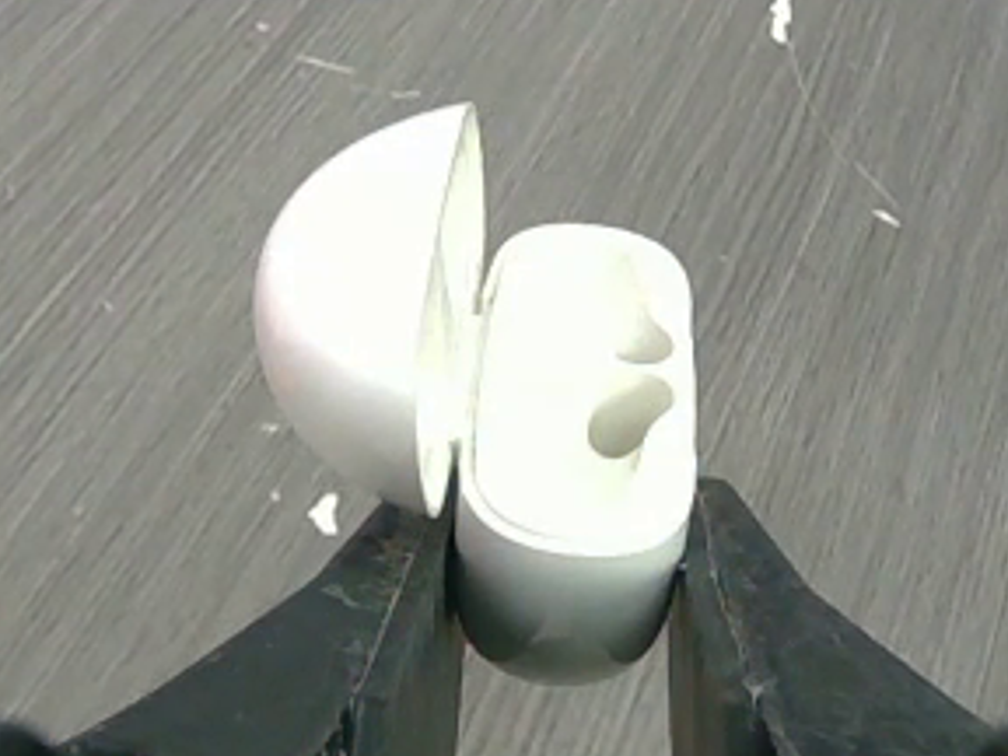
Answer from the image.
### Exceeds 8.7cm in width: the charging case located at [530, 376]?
no

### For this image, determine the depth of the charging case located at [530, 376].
about 12.5cm

